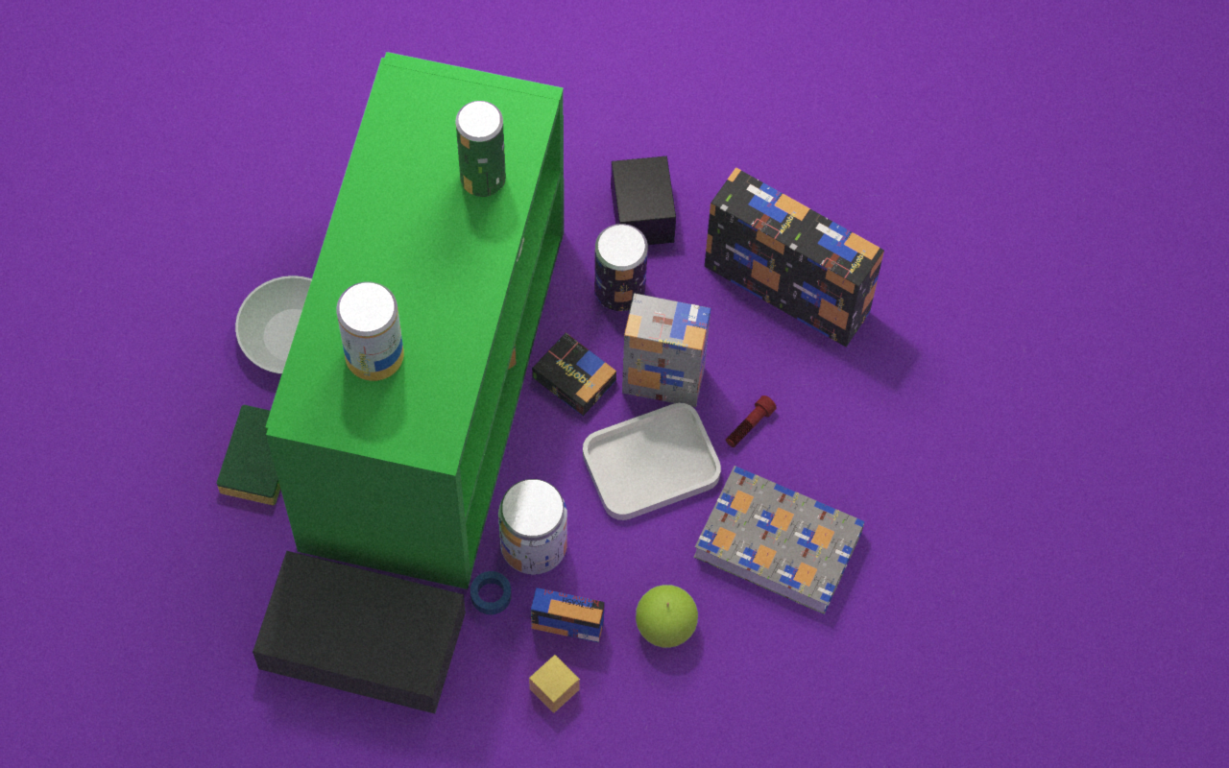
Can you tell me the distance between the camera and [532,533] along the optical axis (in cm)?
304.9

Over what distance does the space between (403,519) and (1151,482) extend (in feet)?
3.12

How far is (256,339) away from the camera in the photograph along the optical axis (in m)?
3.28

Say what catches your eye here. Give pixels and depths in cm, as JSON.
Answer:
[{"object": "box", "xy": [664, 349], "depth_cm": 312.5}]

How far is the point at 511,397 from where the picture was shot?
3.24m

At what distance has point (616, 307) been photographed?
329.9 centimetres

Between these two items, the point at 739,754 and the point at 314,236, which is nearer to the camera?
the point at 739,754

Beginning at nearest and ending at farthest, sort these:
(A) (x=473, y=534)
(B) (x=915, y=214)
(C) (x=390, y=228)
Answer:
1. (C) (x=390, y=228)
2. (A) (x=473, y=534)
3. (B) (x=915, y=214)

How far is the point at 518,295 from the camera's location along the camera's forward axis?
10.208 ft

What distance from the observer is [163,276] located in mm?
3325

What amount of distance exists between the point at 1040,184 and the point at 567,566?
826mm

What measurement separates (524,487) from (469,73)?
0.50m

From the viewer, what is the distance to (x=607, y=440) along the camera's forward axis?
127.24 inches

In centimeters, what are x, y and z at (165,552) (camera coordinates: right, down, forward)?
(-55.3, 20.8, 316.3)

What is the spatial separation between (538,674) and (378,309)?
538 mm

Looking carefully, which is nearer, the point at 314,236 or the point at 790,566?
the point at 790,566

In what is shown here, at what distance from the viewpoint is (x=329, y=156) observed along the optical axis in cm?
340.4

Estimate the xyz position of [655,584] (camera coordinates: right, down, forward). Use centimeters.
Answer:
(5.0, 24.6, 315.4)
